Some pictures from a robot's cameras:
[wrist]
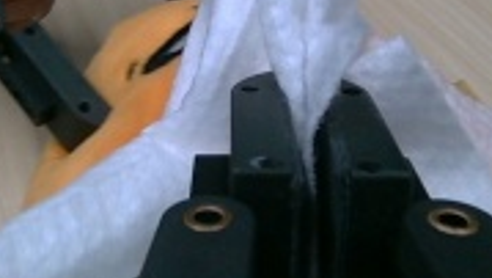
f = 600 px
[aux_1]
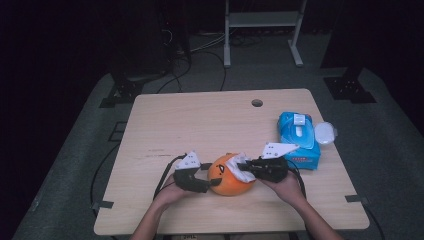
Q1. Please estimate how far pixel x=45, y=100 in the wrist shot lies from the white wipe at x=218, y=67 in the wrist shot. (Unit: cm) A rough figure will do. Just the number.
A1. 7

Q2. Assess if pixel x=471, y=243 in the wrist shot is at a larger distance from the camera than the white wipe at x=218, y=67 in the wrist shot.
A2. no

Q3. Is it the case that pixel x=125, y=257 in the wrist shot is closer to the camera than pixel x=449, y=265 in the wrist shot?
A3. no

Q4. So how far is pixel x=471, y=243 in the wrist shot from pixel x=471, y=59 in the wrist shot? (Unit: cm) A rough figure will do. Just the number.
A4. 22

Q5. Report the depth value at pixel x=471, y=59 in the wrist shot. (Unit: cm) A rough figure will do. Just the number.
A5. 27

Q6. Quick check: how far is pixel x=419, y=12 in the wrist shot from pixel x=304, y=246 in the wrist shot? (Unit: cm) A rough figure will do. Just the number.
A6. 23

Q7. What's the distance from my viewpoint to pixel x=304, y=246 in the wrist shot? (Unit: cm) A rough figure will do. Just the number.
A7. 9

